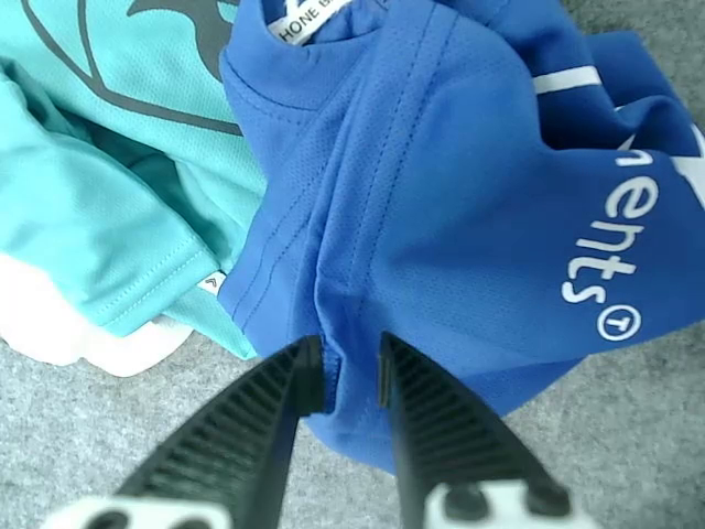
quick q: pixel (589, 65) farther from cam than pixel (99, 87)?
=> No
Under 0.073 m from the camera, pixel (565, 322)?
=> No
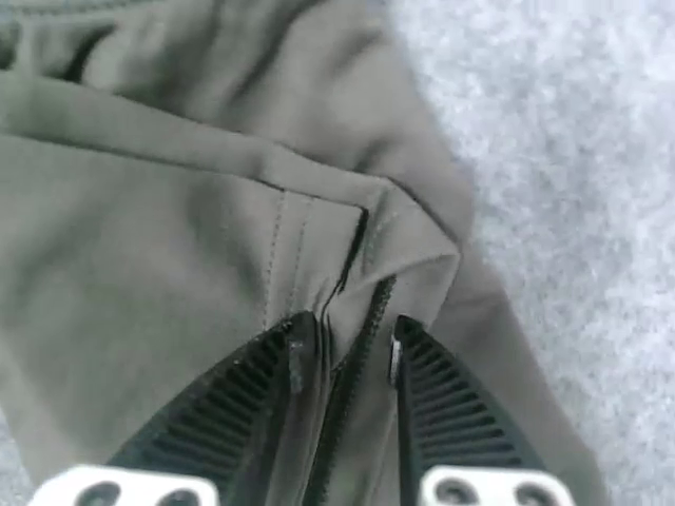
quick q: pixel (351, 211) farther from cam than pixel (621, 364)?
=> No
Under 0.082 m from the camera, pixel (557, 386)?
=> No
